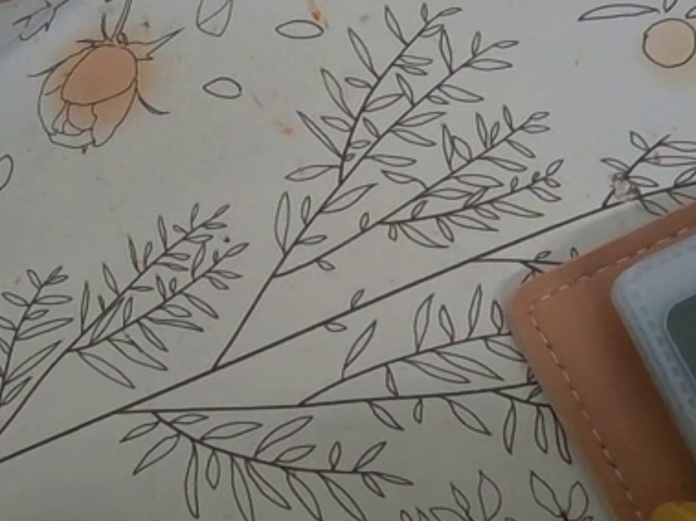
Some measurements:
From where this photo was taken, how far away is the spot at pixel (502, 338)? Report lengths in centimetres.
I'd estimate 10.7cm.
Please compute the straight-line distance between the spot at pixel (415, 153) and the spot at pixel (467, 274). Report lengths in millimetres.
Around 20mm, point to point.
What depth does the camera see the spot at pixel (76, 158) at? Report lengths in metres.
That's 0.113m.
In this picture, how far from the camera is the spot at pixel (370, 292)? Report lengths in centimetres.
It's about 10.9cm away.
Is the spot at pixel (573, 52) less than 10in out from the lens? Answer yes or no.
yes
